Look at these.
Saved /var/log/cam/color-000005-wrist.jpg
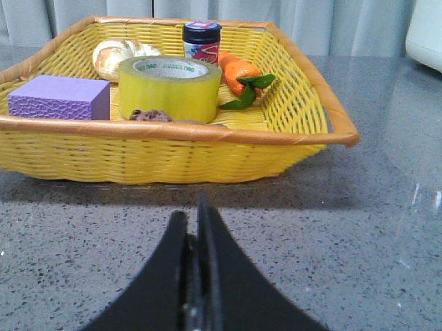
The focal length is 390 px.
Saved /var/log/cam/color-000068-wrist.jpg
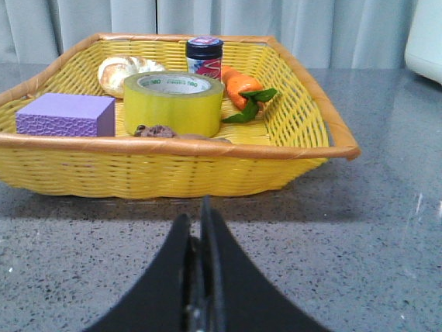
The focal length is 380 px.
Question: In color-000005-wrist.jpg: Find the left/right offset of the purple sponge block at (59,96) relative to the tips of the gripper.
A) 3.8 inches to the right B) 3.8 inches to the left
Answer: B)

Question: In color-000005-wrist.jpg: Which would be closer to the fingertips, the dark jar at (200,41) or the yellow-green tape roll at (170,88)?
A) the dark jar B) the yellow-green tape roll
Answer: B)

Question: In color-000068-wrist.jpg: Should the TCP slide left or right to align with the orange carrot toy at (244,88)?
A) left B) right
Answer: B)

